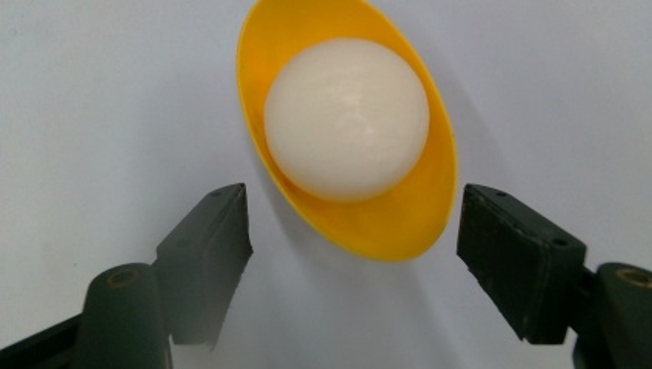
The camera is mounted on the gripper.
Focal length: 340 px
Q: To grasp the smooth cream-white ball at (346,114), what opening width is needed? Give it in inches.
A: 2.4 in
